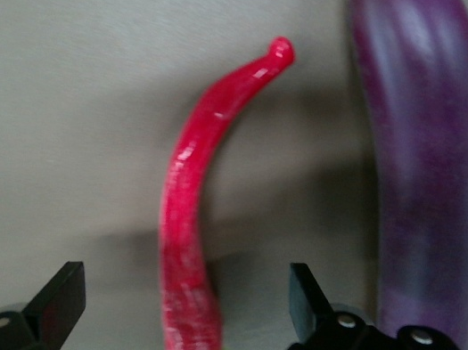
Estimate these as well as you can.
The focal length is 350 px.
Prompt: After a pan to centre the eggplant seen at (417,47) that goes twice as far as needed, on which side of centre does the eggplant seen at (417,47) end up, left or right?
Response: left

Prompt: If the camera image were flipped horizontally, on which side of the eggplant seen at (417,47) would the red chili seen at (192,316) appear, right or left?
Response: right

